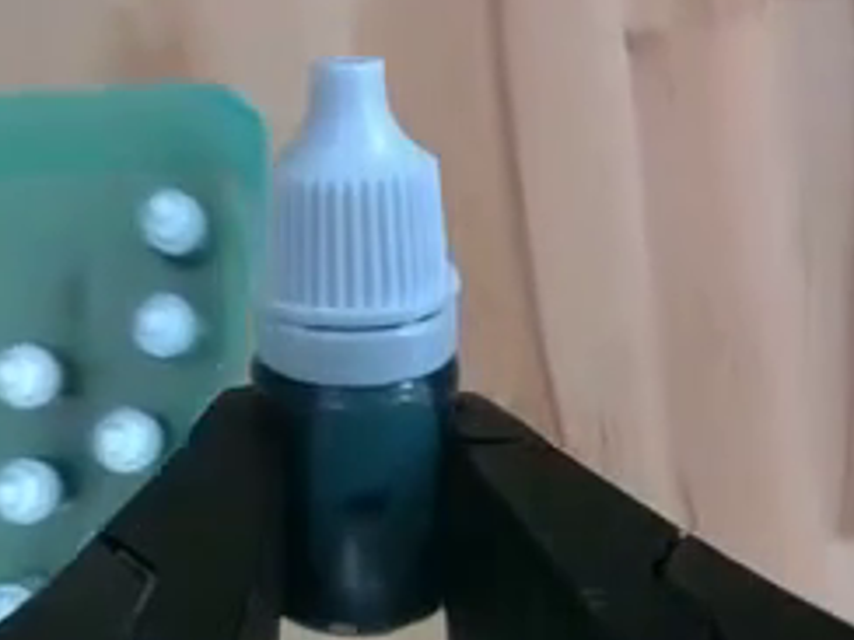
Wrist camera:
How far is the white dropper cap at pixel [362, 281] from where the picture was taken?
1. 7 in
2. 2 in
3. 4 in
4. 14 in
-> 3
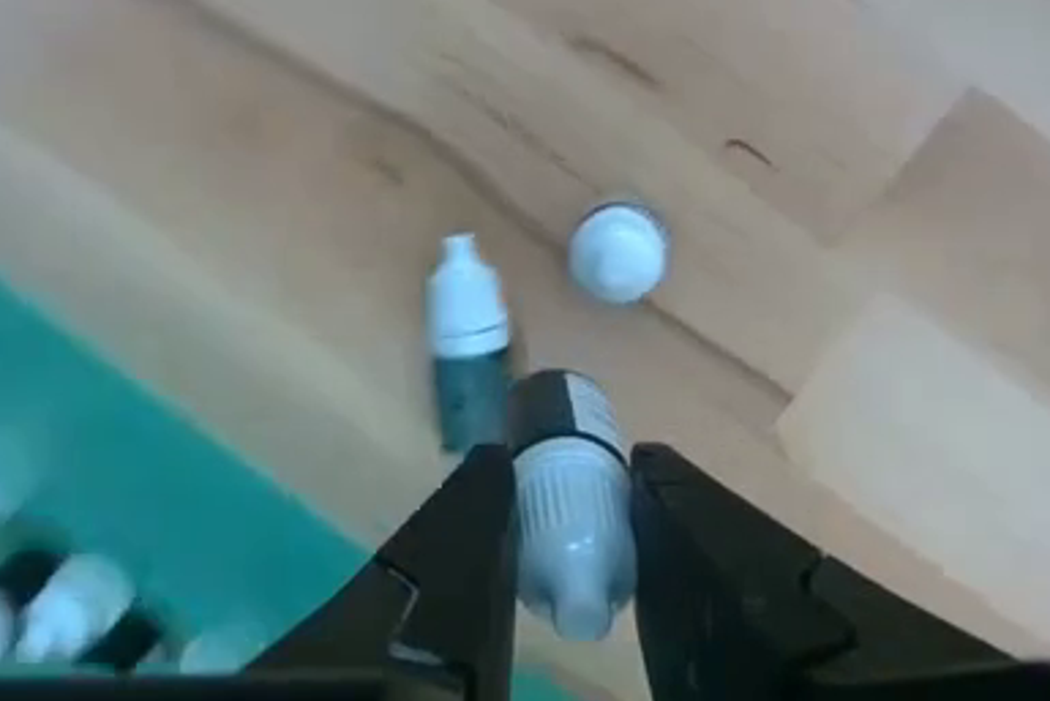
How far is the cap at pixel [620, 241] from where the picture was taken?
1. 6 in
2. 4 in
-> 1
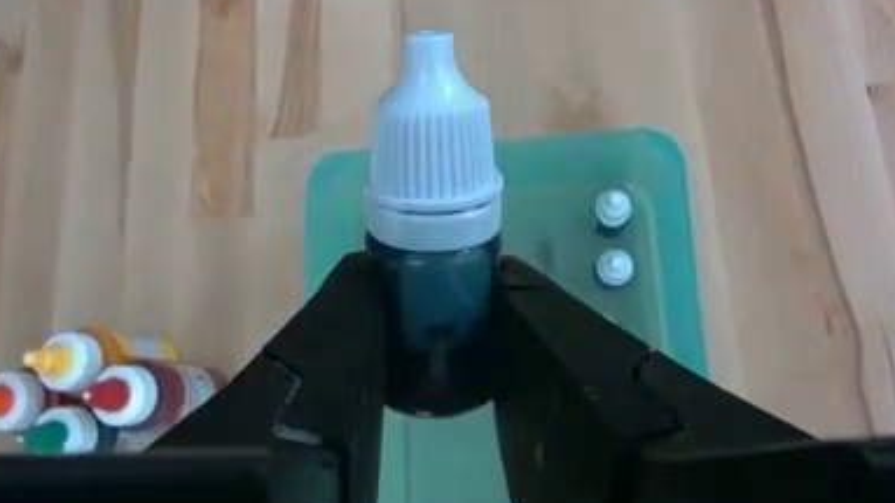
How far is the white dropper cap at pixel [433, 167] from where the picture was taken?
1. 4 in
2. 2 in
3. 6 in
-> 1
